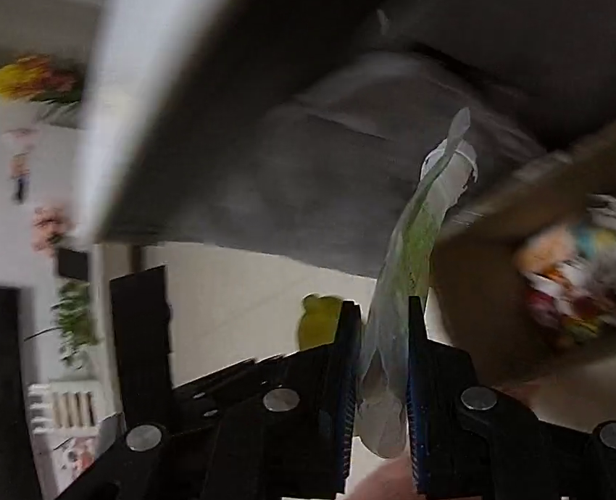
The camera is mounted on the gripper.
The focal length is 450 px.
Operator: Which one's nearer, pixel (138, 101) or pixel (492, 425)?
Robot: Pixel (492, 425).
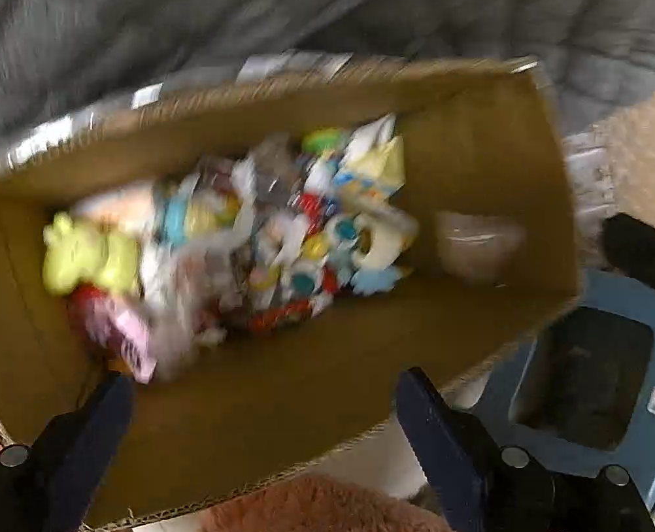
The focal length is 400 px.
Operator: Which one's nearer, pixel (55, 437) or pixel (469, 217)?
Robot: Pixel (55, 437).
